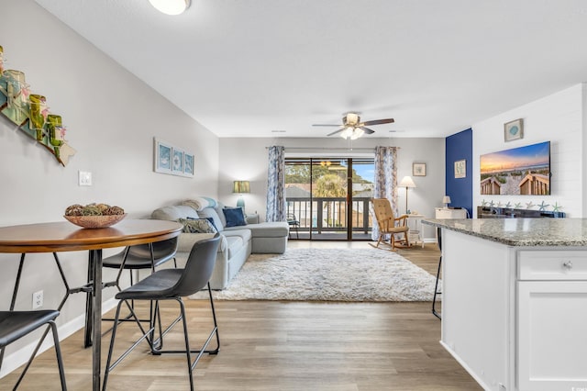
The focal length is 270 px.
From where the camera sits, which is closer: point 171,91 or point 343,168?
point 171,91

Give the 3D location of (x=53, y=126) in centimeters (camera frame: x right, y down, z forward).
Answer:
(-175, -51, 198)

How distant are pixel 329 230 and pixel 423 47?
5095 mm

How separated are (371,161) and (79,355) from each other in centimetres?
616

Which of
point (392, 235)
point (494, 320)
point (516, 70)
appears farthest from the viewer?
point (392, 235)

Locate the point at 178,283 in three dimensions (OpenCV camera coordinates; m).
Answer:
(-0.58, 0.44, 1.37)

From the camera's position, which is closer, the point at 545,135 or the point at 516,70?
the point at 516,70

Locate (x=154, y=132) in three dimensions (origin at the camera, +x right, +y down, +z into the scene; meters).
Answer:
(-1.79, -0.81, 3.50)

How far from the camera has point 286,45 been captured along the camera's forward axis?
241 cm

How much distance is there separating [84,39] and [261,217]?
15.0 ft

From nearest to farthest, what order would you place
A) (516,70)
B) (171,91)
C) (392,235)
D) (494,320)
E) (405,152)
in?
(494,320) < (516,70) < (171,91) < (392,235) < (405,152)

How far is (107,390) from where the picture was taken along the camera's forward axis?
60.3 inches

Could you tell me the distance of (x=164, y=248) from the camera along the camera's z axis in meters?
2.18

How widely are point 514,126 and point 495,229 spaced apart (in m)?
3.71

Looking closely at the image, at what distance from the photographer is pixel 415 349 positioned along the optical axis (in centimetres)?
195

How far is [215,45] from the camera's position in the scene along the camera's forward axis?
2408mm

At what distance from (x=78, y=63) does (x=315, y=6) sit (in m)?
1.98

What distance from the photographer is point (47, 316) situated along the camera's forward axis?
1103 mm

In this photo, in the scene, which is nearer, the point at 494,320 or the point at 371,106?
the point at 494,320

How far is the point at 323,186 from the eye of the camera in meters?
6.78

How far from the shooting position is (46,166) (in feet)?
6.46

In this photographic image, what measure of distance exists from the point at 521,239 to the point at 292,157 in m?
5.48

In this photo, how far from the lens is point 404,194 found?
20.9ft
